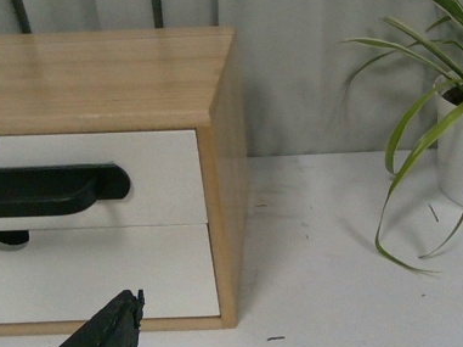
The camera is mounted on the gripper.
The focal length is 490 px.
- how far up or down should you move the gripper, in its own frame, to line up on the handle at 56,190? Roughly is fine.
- 0.10 metres down.
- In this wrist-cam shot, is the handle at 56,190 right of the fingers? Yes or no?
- No.
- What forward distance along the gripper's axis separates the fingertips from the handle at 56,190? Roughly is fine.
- About 0.20 metres.
